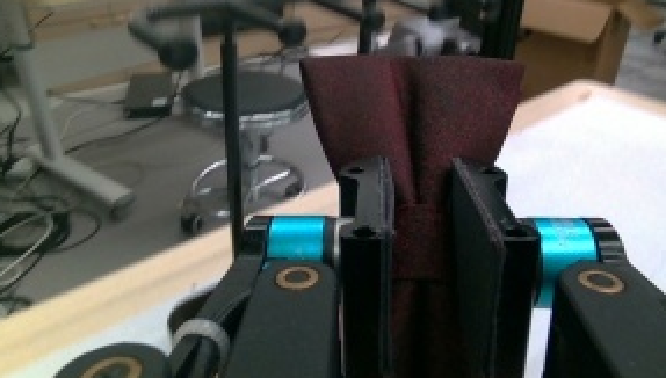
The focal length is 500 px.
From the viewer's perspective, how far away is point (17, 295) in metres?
1.23

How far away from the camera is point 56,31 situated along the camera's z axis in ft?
5.50

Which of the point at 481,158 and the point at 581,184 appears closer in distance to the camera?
the point at 481,158

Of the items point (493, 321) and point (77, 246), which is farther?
point (77, 246)

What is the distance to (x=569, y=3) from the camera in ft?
6.28

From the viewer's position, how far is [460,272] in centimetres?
9.5

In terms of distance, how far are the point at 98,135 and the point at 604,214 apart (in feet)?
6.45

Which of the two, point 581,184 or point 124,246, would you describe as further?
point 124,246

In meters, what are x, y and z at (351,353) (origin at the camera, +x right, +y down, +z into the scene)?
(0.003, 0.027, 0.082)

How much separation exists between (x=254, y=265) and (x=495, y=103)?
7.1cm

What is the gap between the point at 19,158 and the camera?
5.746 ft

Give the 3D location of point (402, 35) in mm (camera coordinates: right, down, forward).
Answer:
(367, -798, 2576)

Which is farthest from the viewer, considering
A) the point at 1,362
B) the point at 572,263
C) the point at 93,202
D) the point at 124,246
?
the point at 93,202

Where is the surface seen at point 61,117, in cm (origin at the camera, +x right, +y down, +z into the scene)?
(-111.9, -29.9, 214.3)

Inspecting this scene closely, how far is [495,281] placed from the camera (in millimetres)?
77

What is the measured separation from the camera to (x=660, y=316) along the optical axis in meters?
0.06

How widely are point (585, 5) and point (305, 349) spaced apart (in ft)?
7.16

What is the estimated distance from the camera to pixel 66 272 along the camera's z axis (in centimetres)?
131.5

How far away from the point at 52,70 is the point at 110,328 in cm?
163.9

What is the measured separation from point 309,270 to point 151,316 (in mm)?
280

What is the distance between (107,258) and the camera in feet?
4.48

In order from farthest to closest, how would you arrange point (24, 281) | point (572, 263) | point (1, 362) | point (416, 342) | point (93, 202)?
point (93, 202) > point (24, 281) > point (1, 362) > point (416, 342) > point (572, 263)

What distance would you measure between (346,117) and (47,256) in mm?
1469
